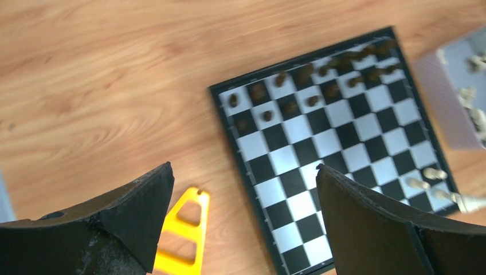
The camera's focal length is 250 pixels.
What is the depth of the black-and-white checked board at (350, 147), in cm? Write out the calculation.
Physical size ≈ 30.9 cm
Edges: (246, 187), (427, 118)
Apparent size = √((427 - 246)² + (187 - 118)²) = 194 px
Depth = focal length × physical size / apparent size = 250 × 30.9 / 194 = 39.8 cm
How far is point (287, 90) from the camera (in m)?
0.374
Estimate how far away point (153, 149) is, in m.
0.371
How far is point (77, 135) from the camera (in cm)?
36.2
